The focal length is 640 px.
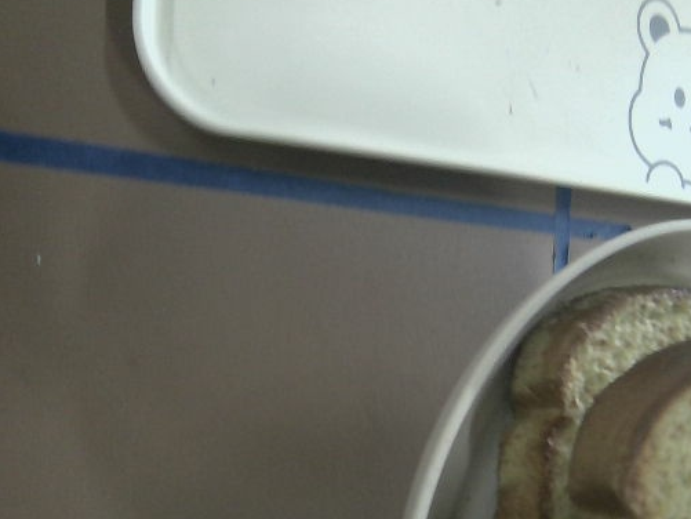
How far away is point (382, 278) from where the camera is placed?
10.69 inches

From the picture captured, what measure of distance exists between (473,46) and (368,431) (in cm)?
17.7

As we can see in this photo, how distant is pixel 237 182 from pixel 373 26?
9.0 centimetres

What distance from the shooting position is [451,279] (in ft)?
0.941

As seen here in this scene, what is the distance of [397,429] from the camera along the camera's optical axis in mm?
272

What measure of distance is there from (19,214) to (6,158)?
1.9 centimetres

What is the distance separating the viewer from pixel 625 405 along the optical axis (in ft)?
0.466

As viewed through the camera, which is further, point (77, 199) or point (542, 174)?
point (542, 174)

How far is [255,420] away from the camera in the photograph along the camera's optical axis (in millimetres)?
244

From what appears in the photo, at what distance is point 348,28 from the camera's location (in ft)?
0.872

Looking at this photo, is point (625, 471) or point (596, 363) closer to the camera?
point (625, 471)

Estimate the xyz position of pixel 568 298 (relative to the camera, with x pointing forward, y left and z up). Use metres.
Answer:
(0.179, -0.062, -0.011)

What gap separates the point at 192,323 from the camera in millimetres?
235

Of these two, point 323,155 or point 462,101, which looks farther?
point 462,101

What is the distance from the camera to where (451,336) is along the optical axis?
286mm

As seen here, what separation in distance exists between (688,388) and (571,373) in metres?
0.026

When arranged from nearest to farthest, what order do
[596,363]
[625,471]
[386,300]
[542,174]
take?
[625,471]
[596,363]
[386,300]
[542,174]

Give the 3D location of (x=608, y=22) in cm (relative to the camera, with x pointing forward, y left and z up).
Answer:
(33.1, -13.5, 12.1)

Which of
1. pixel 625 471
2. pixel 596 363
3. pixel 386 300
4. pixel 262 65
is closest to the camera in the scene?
pixel 625 471

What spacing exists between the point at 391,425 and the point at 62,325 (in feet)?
0.445

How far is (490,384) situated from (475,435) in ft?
0.047

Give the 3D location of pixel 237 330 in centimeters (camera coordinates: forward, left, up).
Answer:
(24.3, 4.1, -2.7)

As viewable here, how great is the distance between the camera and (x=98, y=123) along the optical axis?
223mm
